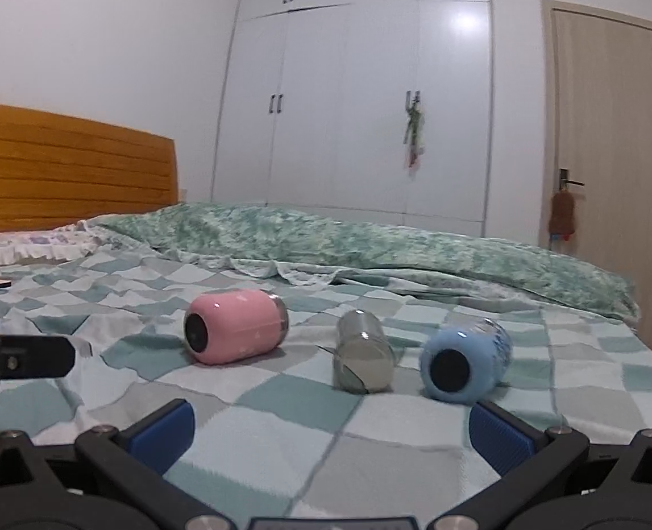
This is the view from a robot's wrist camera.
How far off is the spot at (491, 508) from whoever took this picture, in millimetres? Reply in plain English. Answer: The distance from the camera to the spot at (491, 508) is 57 mm.
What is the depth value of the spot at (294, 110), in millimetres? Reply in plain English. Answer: The range from the camera to the spot at (294, 110) is 2412 mm.
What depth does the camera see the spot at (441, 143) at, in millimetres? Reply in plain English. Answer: The spot at (441, 143) sits 2110 mm from the camera.
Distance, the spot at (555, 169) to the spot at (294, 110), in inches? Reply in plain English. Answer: Straight-line distance, the spot at (555, 169) to the spot at (294, 110): 59.1 in.
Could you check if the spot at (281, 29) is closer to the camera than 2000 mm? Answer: no
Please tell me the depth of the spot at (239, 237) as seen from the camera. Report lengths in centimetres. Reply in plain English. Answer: The estimated depth of the spot at (239, 237) from the camera is 132.7 cm.
